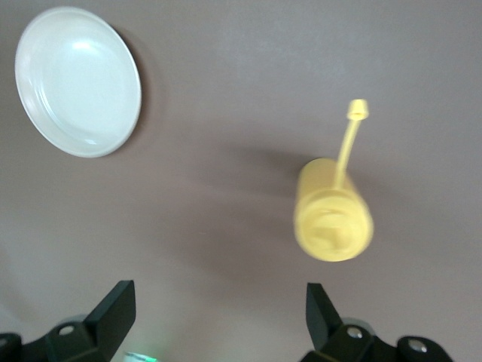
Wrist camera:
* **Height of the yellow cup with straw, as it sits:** 18.8 centimetres
